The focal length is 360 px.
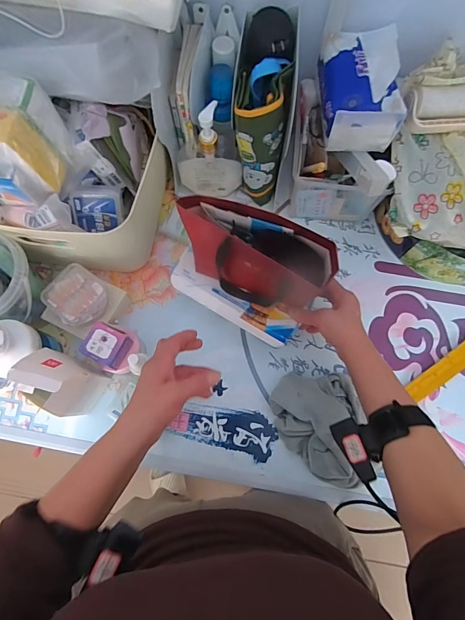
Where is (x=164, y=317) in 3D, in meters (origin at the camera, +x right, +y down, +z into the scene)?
(-0.107, 0.012, 0.558)

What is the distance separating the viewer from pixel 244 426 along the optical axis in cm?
51.8

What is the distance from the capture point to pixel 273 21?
1.514ft

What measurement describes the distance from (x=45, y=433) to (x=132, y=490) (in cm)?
62.3

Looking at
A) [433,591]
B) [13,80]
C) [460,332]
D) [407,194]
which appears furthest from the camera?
[460,332]

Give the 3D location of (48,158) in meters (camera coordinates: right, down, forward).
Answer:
(-0.204, -0.167, 0.400)

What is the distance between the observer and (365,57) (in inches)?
18.04

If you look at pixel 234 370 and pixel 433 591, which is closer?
pixel 433 591

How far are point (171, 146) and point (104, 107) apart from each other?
0.507 ft

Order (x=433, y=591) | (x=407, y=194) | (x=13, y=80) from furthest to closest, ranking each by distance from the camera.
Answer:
(x=407, y=194), (x=13, y=80), (x=433, y=591)

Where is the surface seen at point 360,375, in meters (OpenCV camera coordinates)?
(0.147, 0.075, 0.408)

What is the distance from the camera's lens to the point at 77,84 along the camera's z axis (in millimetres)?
411

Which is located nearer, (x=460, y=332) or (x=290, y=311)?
(x=290, y=311)

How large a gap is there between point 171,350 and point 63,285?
22.2 cm

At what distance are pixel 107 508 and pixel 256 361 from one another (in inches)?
11.16

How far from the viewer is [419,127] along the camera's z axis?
493 millimetres

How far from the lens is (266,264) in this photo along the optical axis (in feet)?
1.426

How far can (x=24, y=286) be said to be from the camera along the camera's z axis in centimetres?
43.8

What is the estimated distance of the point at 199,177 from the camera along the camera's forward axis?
0.575 m

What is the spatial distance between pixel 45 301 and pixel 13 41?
30.0 centimetres

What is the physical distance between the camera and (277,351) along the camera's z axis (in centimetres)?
54.5

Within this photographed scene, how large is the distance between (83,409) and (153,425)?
0.204 m

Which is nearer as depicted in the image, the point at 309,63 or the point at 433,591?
the point at 433,591
